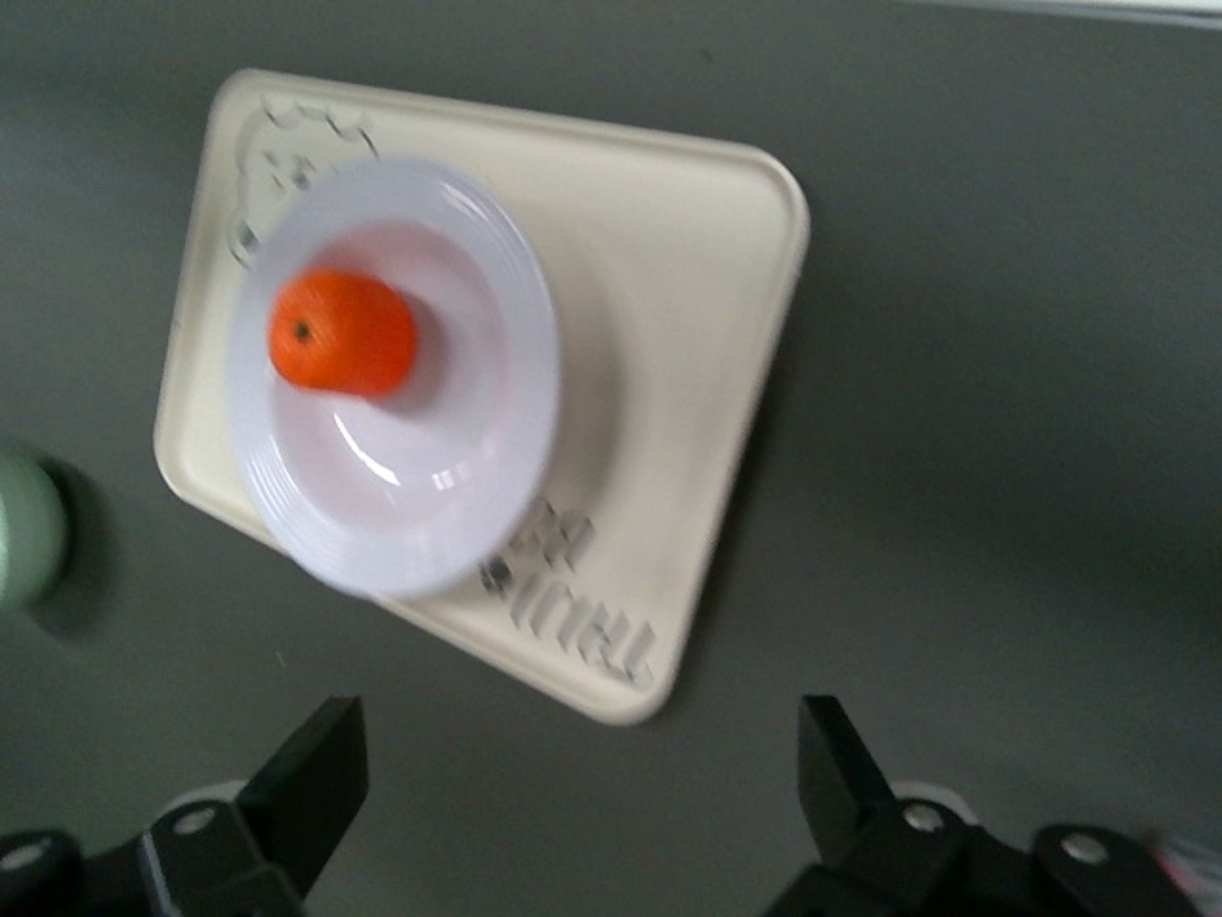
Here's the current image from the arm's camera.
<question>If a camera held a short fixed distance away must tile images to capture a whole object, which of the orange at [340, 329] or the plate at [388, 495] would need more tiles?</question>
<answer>The plate</answer>
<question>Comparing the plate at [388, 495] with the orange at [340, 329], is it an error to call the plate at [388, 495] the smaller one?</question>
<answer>Yes</answer>
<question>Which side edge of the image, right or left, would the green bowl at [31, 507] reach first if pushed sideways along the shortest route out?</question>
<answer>Left</answer>
